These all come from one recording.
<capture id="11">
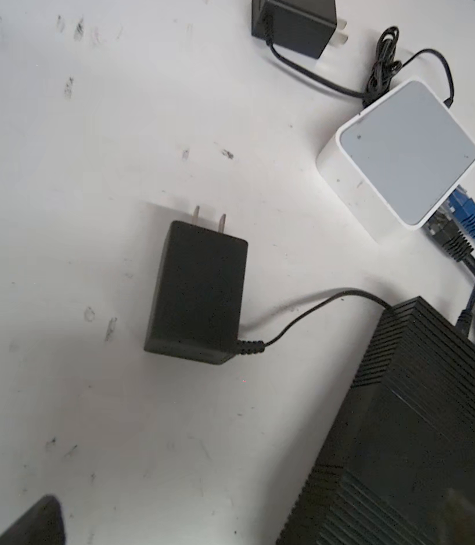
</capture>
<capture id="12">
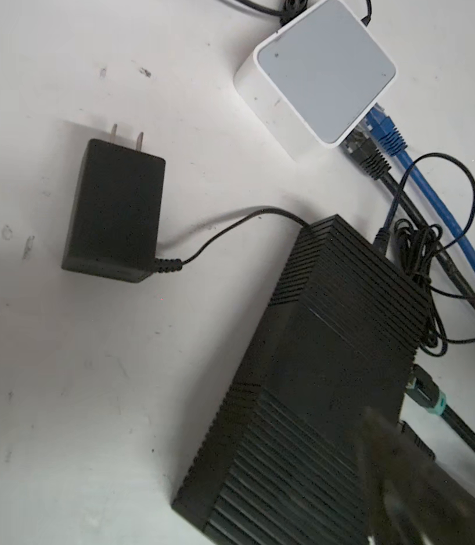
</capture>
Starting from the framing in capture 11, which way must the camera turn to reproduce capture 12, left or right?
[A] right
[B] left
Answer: A
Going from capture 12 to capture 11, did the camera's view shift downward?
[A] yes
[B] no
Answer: B
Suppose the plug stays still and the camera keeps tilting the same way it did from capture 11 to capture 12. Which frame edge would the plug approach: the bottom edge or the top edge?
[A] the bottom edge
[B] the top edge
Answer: B
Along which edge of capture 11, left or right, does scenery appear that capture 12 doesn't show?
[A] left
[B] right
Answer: A
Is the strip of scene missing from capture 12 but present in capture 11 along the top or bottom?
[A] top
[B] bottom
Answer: A
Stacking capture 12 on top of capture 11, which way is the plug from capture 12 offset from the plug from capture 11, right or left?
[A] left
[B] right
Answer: A
